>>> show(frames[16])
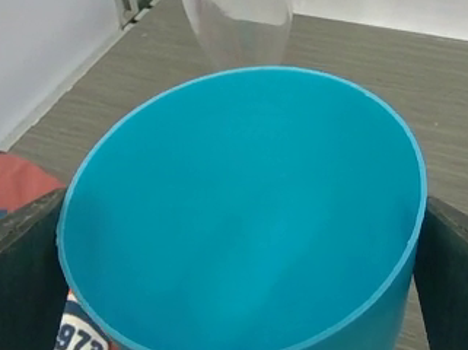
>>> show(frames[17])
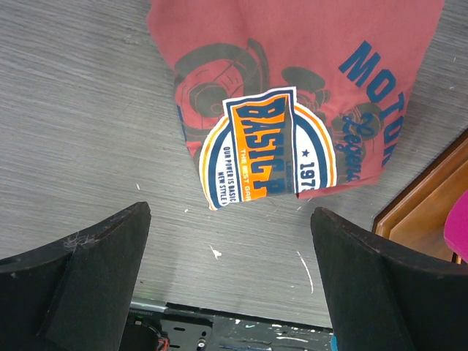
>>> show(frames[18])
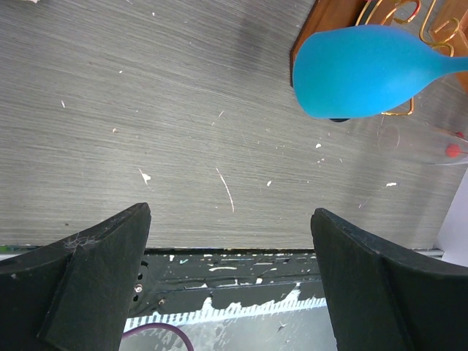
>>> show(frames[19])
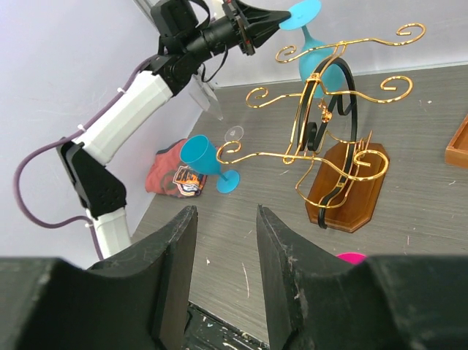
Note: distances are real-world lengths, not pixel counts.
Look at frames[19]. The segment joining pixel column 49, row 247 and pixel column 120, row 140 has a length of 19.4 inches.
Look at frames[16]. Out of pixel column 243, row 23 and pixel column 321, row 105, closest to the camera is pixel column 321, row 105.
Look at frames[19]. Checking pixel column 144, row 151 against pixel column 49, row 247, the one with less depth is pixel column 49, row 247.
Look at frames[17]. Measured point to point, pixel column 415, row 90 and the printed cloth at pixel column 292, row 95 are 4.8 inches apart.
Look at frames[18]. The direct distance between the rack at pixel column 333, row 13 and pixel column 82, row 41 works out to 12.9 inches.
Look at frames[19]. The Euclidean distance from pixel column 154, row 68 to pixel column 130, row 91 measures 2.4 inches.
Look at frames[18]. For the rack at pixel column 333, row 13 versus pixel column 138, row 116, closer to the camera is pixel column 138, row 116.
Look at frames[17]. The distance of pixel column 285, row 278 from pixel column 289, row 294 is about 1.2 inches.
